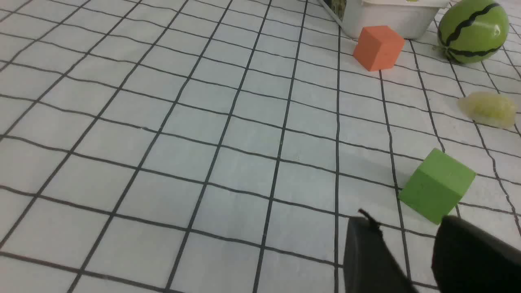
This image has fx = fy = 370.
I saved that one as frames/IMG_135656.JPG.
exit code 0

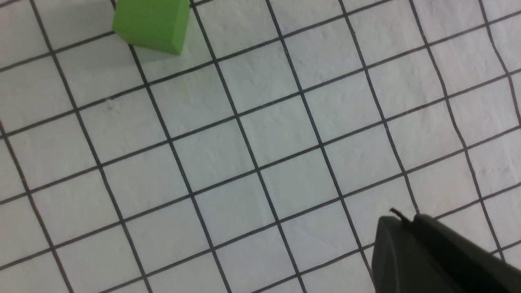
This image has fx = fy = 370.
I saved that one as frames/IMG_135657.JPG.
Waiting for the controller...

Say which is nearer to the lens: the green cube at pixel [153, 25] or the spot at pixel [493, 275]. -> the spot at pixel [493, 275]
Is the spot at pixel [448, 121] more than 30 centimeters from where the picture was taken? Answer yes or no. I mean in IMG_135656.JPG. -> yes
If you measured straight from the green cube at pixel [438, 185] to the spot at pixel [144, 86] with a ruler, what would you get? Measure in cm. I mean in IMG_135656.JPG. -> 25.2 centimeters
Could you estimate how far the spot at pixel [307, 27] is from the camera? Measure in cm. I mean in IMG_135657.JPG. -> 25.9 centimeters
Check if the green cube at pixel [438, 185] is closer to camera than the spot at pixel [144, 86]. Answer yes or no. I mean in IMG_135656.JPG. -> yes
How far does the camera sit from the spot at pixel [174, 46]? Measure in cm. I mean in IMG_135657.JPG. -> 22.5 centimeters
